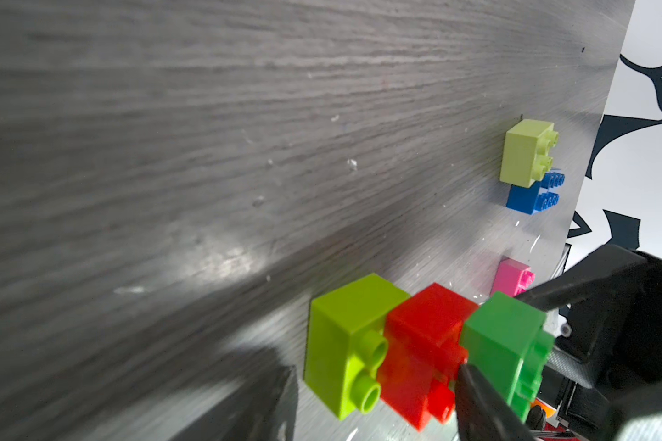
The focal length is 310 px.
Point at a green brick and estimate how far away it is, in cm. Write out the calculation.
Position in the image: (348, 315)
Opposite edges: (308, 331), (385, 355)
Span in the image = √((385 − 308)² + (355 − 331)²) = 81 px
Physical span ≈ 2.5 cm
Distance from the camera = focal length × physical span ÷ span in the image = 310 × 2.5 ÷ 81 = 9.6 cm
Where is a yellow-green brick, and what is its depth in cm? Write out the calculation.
Position in the image: (532, 137)
Opposite edges: (521, 186), (535, 120)
Span in the image = √((535 − 521)² + (186 − 120)²) = 67 px
Physical span ≈ 4.0 cm
Distance from the camera = focal length × physical span ÷ span in the image = 310 × 4.0 ÷ 67 = 18.5 cm
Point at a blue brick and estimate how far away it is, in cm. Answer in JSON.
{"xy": [532, 200], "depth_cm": 21.7}
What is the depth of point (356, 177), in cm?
9.8
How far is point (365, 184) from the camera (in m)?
0.101
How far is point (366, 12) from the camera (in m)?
0.082
